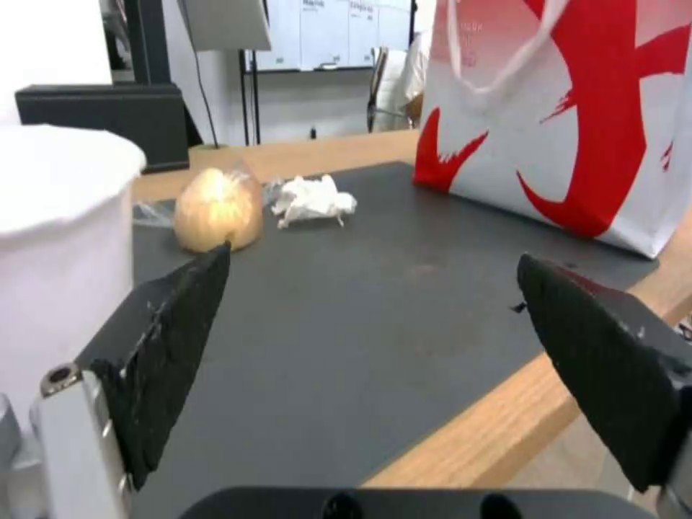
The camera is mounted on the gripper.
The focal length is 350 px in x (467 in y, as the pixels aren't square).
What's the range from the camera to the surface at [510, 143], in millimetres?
374

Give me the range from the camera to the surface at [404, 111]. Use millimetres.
2220

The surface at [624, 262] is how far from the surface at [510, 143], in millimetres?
137

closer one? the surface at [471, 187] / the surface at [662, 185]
surface at [662, 185]

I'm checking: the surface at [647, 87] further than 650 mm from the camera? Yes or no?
no

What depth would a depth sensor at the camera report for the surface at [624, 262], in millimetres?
326

